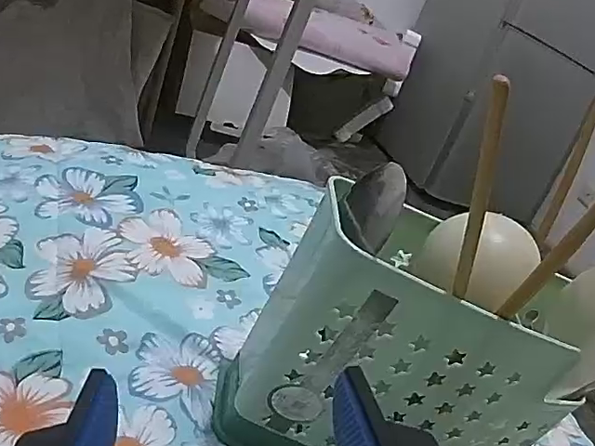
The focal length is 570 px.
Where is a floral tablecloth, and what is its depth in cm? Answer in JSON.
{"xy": [2, 303], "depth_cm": 31.1}
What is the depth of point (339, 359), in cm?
24.7
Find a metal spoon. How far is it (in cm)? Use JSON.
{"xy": [378, 205], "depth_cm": 22.2}
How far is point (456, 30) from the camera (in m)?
2.006
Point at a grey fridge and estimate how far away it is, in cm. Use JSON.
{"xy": [550, 6], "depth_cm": 168.5}
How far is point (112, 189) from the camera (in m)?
0.424
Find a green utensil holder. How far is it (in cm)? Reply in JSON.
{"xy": [402, 359], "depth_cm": 24.0}
